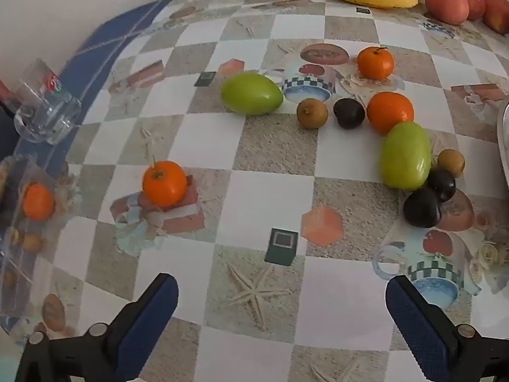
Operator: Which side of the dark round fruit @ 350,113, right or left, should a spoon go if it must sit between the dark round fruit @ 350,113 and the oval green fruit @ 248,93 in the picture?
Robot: Left.
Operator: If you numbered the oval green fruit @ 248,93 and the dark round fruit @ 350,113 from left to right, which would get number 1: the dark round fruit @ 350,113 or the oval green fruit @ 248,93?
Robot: The oval green fruit.
